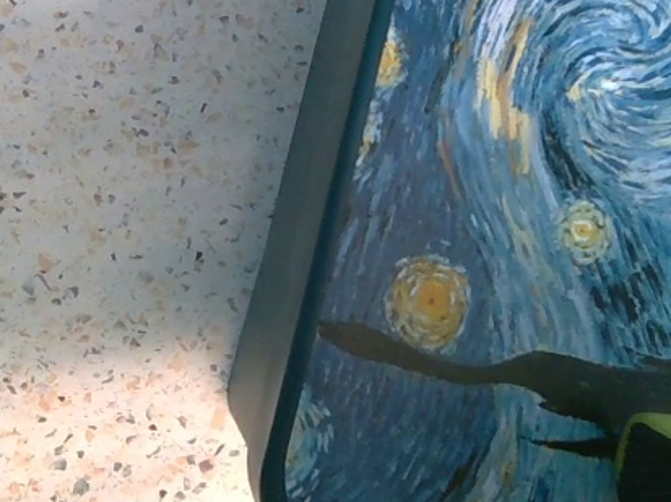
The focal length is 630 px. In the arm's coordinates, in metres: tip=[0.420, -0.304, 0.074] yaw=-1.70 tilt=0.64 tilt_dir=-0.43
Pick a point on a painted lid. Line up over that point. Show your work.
Painted lid: at (548, 153)
Spot straight below the gripper: (296, 449)
Gap right in the picture ~ 0.036 m
Gap up in the picture ~ 0.043 m
Picture right, in the arm's axes = (cos(yaw), sin(yaw)) = (cos(-1.70), sin(-1.70)) = (-0.129, -0.992)
Picture up, in the arm's axes = (-sin(yaw), cos(yaw)) = (0.992, -0.129)
Move = gap right * picture right + gap up * picture up = 0.036 * (-0.129, -0.992) + 0.043 * (0.992, -0.129) = (0.038, -0.041) m
Goal = tip + move = (0.420, -0.304) + (0.038, -0.041) = (0.458, -0.345) m
Length of the move = sqrt(0.038**2 + (-0.041)**2) = 0.056 m
Already lined up (within 0.02 m)? 0.056 >= 0.02, so no
